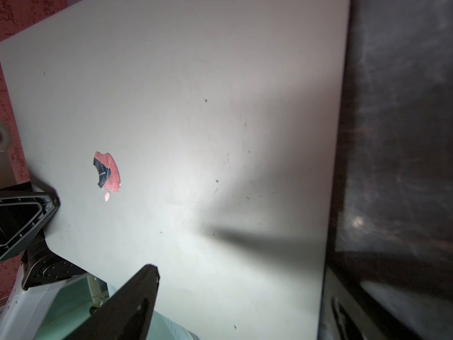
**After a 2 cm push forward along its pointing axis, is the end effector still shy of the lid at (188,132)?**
yes

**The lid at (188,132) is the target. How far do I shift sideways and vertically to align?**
left by 2.6 cm and up by 5.8 cm

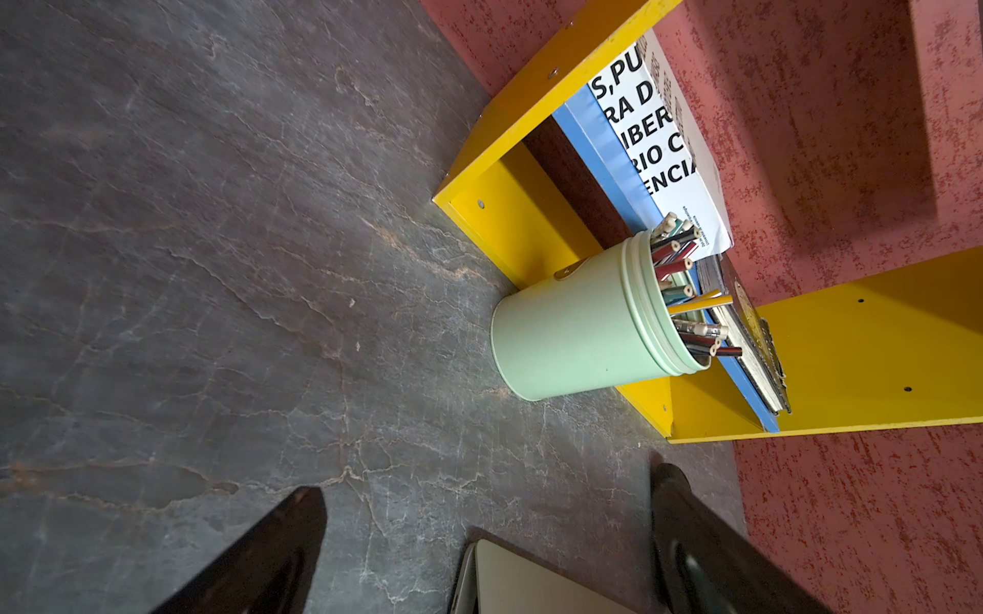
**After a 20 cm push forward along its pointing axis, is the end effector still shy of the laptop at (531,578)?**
no

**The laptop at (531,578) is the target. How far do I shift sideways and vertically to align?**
right by 3.4 cm and down by 21.2 cm

